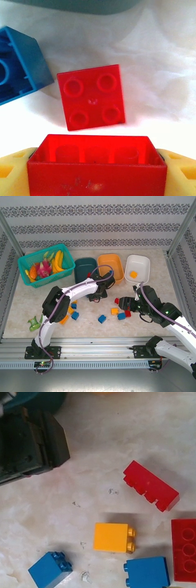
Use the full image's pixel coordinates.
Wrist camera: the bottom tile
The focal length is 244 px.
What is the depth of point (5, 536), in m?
0.375
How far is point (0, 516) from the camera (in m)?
0.387
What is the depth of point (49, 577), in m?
0.296
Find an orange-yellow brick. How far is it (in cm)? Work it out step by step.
Position in the image: (114, 538)
Edge pixels: (93, 536), (134, 538)
Span in the image = sqrt((134 - 93)**2 + (538 - 536)**2) = 41 px
Actual span ~ 4.8 cm
Distance from the camera = focal length * actual span / span in the image = 244 * 4.8 / 41 = 28.6 cm
